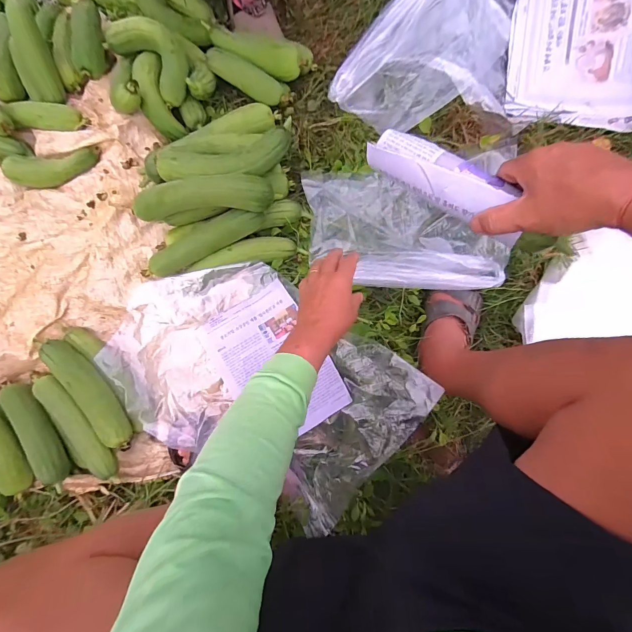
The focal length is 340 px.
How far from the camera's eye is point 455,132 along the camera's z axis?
2.288 feet

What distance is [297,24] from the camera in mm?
787

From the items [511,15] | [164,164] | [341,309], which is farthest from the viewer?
[511,15]

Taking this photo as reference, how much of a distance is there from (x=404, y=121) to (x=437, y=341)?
409 millimetres

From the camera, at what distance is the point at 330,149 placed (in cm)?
70.5

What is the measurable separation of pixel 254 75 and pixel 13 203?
21.99 inches

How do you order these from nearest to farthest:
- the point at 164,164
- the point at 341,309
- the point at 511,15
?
the point at 341,309, the point at 164,164, the point at 511,15

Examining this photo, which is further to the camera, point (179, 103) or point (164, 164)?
point (179, 103)

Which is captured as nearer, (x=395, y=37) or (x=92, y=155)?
(x=395, y=37)

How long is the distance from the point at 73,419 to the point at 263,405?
1.712ft

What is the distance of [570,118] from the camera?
0.672 m

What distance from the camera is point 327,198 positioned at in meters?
0.673

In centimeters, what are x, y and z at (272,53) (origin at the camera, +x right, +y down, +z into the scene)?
(-8.5, -51.6, 68.2)

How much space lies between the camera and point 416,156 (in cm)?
39.0

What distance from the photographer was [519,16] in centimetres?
68.8

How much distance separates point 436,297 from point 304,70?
54.3 centimetres

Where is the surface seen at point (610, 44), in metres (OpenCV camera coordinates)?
(0.575, -0.527, 0.664)

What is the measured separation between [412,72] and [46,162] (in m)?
0.744

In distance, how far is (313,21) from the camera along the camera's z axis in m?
0.784

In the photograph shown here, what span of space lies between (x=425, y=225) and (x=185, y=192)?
17.40 inches

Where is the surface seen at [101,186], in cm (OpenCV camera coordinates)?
(-44.9, -27.1, 72.7)

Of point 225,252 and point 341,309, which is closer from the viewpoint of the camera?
point 341,309

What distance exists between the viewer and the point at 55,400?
65.8 cm
